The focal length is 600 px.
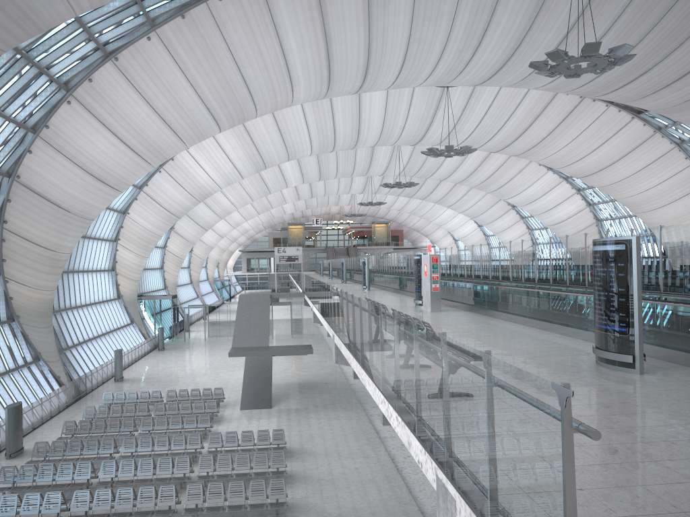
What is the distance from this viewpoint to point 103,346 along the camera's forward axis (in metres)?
38.9

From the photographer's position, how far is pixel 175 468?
1780cm

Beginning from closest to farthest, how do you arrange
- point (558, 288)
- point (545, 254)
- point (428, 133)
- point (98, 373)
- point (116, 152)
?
1. point (558, 288)
2. point (545, 254)
3. point (116, 152)
4. point (98, 373)
5. point (428, 133)

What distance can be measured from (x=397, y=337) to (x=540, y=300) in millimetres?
8520

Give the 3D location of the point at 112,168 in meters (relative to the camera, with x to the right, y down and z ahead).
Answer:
(-11.24, -4.34, 28.85)

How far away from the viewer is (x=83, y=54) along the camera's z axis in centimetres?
2276

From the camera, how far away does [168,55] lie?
25242mm

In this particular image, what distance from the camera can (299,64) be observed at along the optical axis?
93.5 feet

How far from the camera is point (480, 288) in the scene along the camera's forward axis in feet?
58.9

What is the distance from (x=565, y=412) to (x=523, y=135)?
1951 inches

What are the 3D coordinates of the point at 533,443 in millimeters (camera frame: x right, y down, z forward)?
(907, 894, 2879)

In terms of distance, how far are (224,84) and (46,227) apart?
10805mm

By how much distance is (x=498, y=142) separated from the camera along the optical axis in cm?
5066

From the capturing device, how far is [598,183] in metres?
53.8

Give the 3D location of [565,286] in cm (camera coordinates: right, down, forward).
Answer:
(558, 71, 1511)

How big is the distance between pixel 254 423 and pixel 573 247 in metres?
15.3

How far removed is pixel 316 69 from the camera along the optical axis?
2936cm

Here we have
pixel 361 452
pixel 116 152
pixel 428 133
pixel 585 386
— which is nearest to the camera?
pixel 585 386

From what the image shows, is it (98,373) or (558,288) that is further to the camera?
(98,373)

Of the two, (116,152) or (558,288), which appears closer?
(558,288)

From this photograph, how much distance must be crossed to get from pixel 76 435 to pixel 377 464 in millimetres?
11450

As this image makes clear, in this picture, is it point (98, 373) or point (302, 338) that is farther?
point (302, 338)

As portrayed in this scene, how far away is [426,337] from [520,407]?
1985mm
